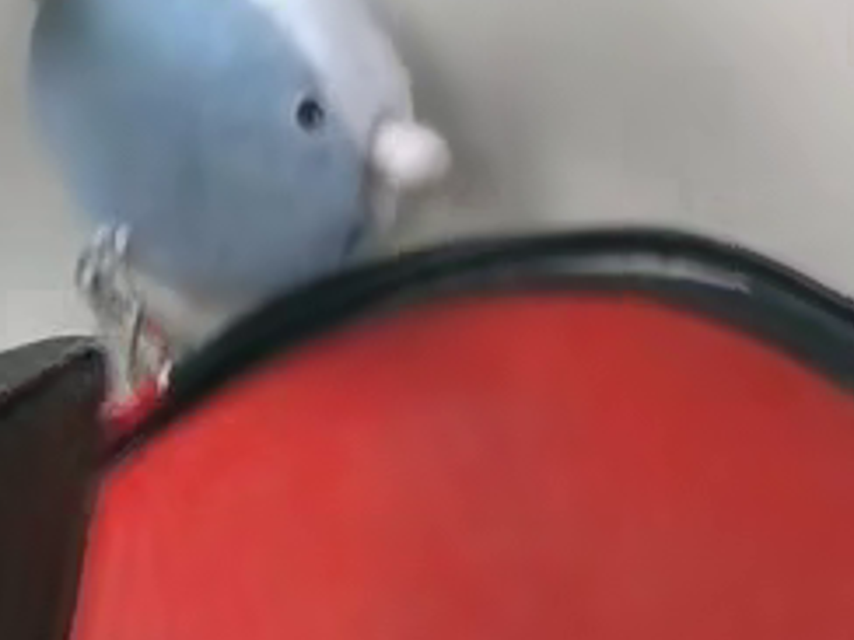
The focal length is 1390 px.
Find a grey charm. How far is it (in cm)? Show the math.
Pixel: (215, 106)
Edge pixels: (66, 182), (372, 19)
Size in pixels = √((372 - 66)² + (182 - 19)²) = 347 px
True size ≈ 6.6 cm
Depth = focal length · true size / size in pixels = 1390 · 6.6 / 347 = 26.4 cm
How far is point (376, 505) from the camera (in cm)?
22.3
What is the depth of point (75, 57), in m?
0.257
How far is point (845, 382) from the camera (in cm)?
22.7
